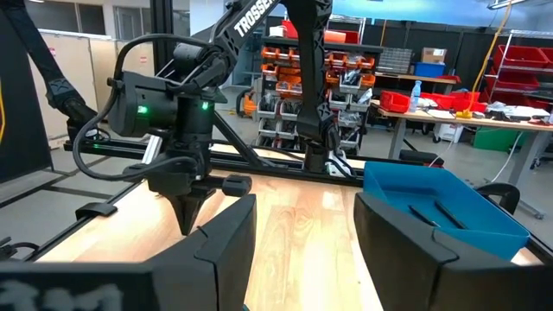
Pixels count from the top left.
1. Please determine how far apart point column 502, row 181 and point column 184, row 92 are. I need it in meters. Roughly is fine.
3.29
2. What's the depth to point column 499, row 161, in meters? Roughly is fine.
3.31
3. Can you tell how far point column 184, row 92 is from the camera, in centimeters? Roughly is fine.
34
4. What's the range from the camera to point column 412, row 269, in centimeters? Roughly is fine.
7
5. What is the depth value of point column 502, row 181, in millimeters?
2689
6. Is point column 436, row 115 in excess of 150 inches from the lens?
no
